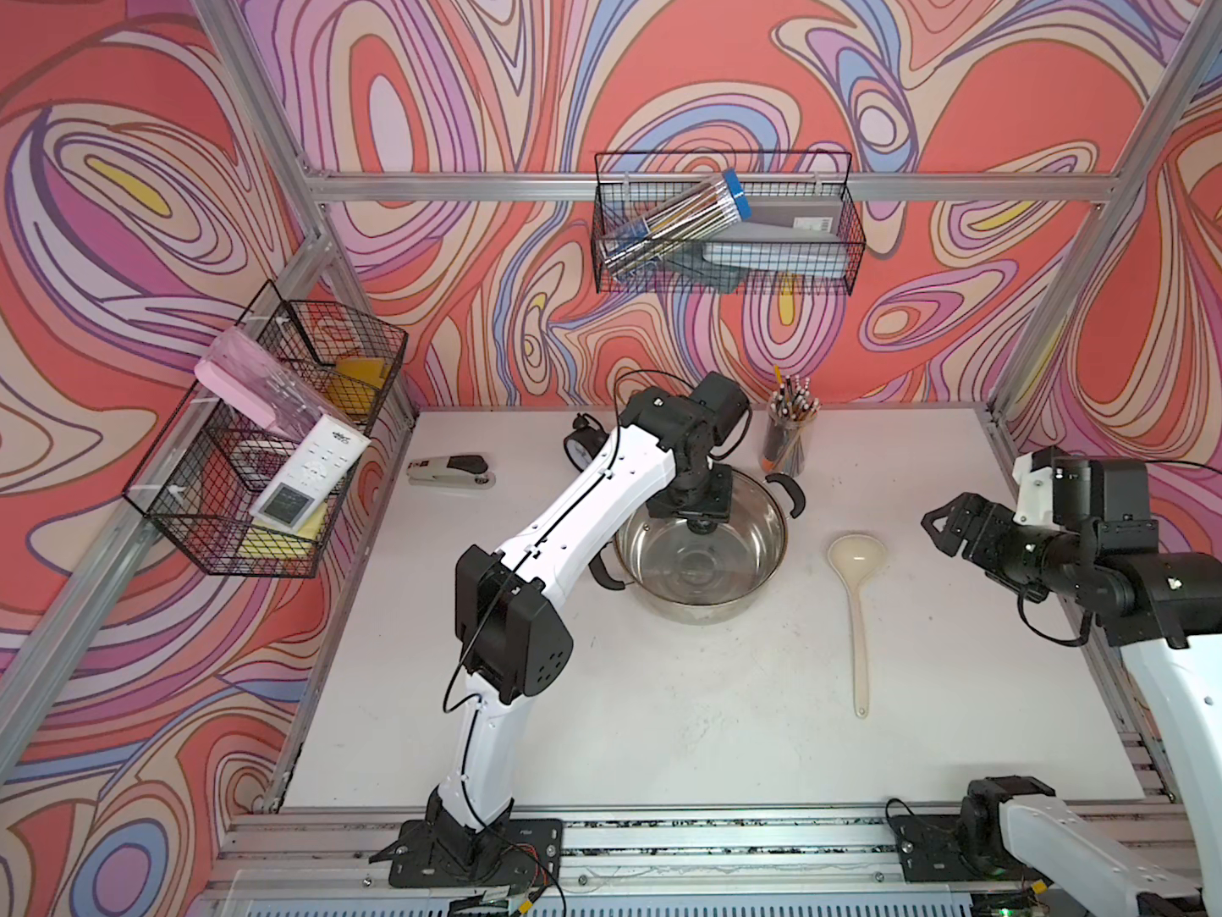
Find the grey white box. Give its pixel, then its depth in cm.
(778, 235), 89.1 cm
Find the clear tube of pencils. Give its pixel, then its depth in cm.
(721, 204), 78.8 cm
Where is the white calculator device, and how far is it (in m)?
(316, 466), 0.696 m
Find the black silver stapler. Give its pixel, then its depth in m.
(451, 469), 1.084 m
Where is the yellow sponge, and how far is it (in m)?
(356, 381), 0.790 m
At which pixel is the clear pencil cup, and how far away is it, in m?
(793, 402), 1.006 m
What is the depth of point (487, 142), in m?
0.889
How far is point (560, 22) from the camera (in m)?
0.781
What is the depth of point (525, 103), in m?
0.848
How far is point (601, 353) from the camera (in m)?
1.168
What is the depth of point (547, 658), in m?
0.534
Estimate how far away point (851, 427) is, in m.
1.226
